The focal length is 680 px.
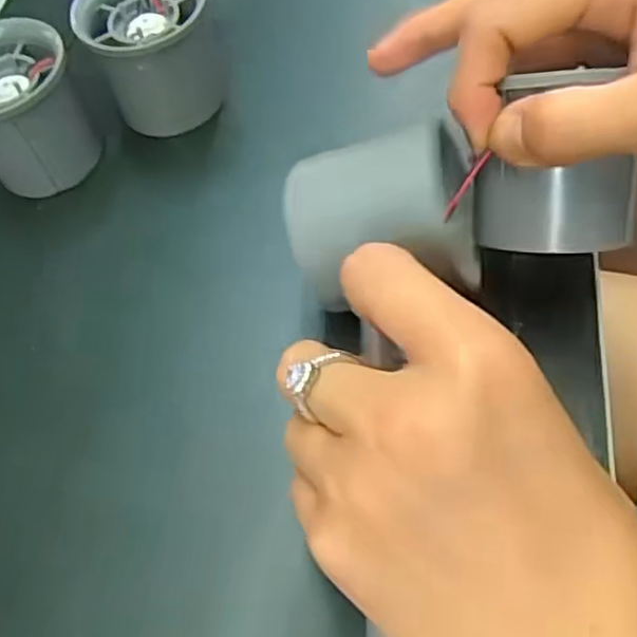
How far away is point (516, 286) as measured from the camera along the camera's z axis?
0.804 ft

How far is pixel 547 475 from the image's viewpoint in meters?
0.140

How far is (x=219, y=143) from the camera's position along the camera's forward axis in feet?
1.023

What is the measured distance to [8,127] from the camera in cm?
25.8

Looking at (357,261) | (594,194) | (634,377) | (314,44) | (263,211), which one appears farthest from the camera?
(634,377)

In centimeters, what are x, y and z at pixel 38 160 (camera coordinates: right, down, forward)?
(-11.5, -6.5, 27.5)

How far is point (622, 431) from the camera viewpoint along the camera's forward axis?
0.434 metres

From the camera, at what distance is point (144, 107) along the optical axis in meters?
0.300

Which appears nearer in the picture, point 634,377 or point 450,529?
point 450,529

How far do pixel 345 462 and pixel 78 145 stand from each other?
0.650ft

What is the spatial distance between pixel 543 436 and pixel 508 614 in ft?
0.119

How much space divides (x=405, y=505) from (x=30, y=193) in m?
0.231

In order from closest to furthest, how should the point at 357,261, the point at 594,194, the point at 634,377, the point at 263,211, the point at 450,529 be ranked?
1. the point at 450,529
2. the point at 357,261
3. the point at 594,194
4. the point at 263,211
5. the point at 634,377

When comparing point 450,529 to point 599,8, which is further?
point 599,8

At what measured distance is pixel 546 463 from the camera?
0.140 meters

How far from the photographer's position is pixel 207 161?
30.8 cm

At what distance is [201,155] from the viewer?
0.308 meters

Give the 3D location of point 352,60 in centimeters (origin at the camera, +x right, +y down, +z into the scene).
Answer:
(1.7, -13.0, 34.1)

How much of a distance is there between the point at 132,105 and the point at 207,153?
0.039 m

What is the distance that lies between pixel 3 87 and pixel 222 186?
98 millimetres

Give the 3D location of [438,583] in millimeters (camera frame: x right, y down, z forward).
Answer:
(25, 55, 141)

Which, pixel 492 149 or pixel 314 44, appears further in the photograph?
pixel 314 44
